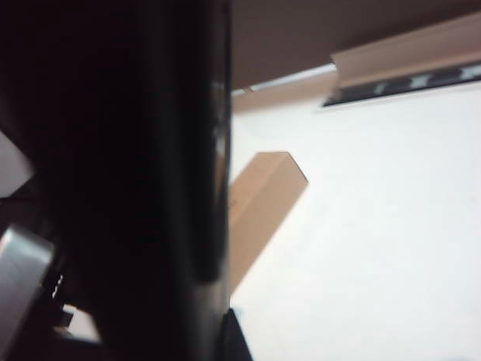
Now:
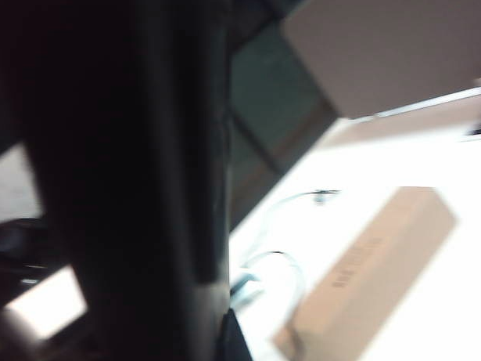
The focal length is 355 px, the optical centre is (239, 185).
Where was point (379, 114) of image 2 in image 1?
[252, 87]
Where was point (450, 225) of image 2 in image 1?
[300, 187]
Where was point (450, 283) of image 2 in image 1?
[298, 238]
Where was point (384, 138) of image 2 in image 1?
[254, 110]
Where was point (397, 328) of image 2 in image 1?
[253, 283]
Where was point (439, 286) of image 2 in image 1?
[290, 241]
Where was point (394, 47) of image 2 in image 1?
[261, 19]
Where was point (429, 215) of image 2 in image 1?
[283, 178]
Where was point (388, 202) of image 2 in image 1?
[249, 167]
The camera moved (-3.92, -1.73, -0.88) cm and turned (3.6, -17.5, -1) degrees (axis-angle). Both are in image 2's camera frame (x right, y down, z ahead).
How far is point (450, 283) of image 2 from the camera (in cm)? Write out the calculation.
In image 1: (298, 238)
Lens distortion: small
Without the rotation = (298, 238) rotated by (-3.6, 17.5, 1) degrees = (420, 270)
Shift in x = 420 − 450 = -30 px
Pixels from centre = 420 − 239 = 181 px
Depth = (focal length × move right − pixels from centre × move ahead) ÷ shift = (355 × (-3.92) − 181 × (-0.88)) ÷ (-30) = (-1391.6 − (-159.28)) ÷ (-30) = -1232.32 ÷ (-30) = 41.1 cm
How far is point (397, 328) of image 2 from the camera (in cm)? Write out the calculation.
In image 1: (253, 283)
Lens distortion: small
Without the rotation = (253, 283) rotated by (-3.6, 17.5, 1) degrees = (366, 316)
Shift in x = 366 − 397 = -31 px
Pixels from centre = 366 − 239 = 127 px
Depth = (focal length × move right − pixels from centre × move ahead) ÷ shift = (355 × (-3.92) − 127 × (-0.88)) ÷ (-31) = (-1391.6 − (-111.76)) ÷ (-31) = -1279.84 ÷ (-31) = 41.3 cm
